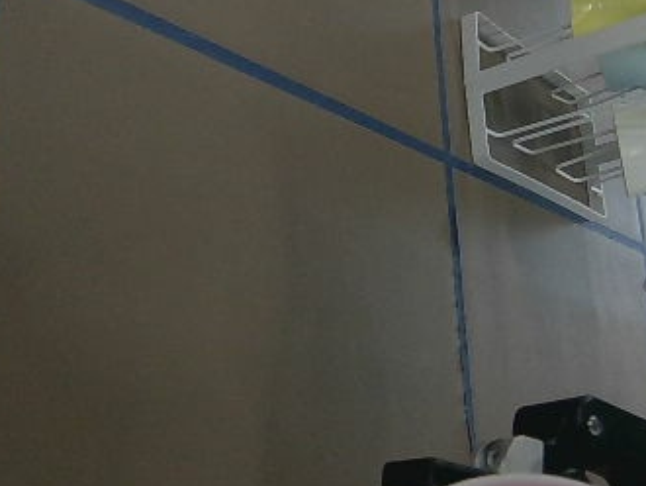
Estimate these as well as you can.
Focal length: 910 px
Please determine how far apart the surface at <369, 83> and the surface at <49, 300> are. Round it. ~31 cm
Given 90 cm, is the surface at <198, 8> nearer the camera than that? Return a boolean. true
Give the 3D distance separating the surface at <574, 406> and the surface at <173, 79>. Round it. ~26 cm
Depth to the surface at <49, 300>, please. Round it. ~39 cm
